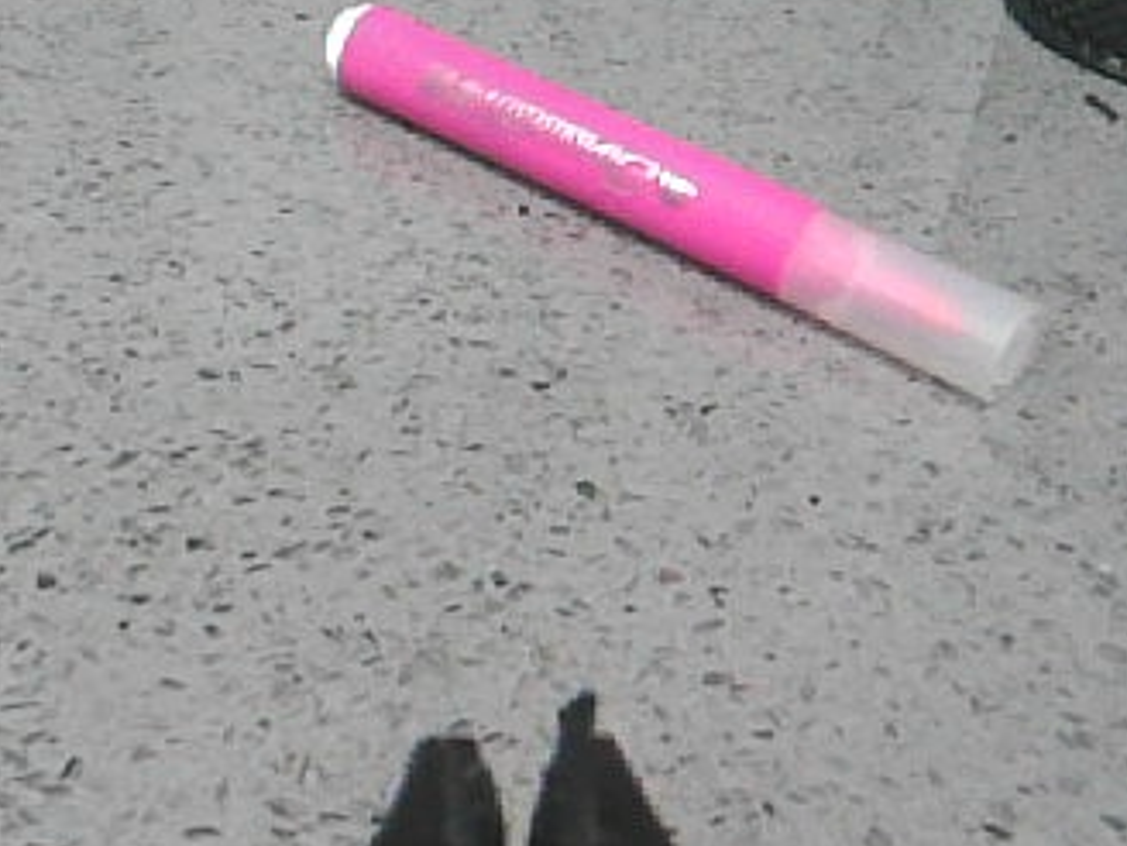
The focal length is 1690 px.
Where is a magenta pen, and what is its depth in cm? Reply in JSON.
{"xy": [668, 194], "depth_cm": 26.1}
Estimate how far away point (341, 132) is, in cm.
29.1
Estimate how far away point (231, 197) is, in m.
0.269
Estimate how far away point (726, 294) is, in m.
0.258
